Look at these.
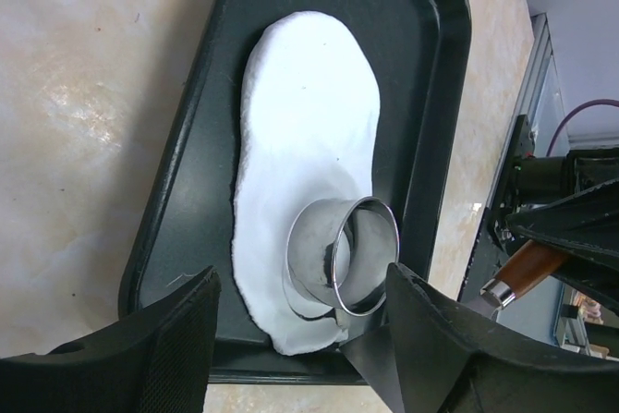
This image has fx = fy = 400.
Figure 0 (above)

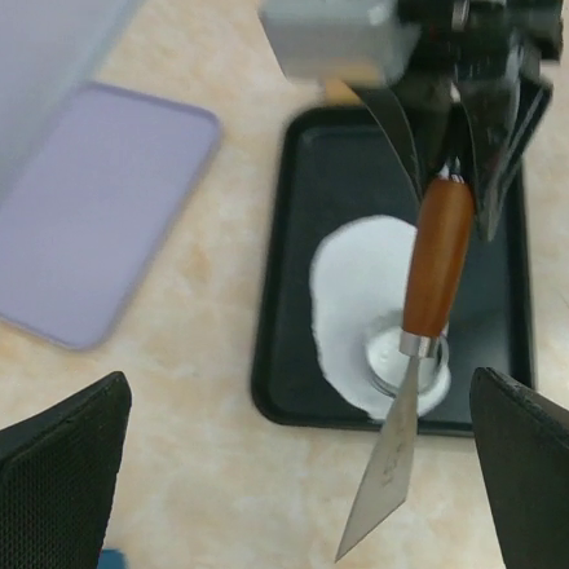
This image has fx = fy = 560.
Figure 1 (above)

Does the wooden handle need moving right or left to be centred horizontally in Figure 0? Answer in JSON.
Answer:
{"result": "left"}
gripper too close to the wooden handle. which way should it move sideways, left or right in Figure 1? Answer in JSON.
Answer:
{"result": "left"}
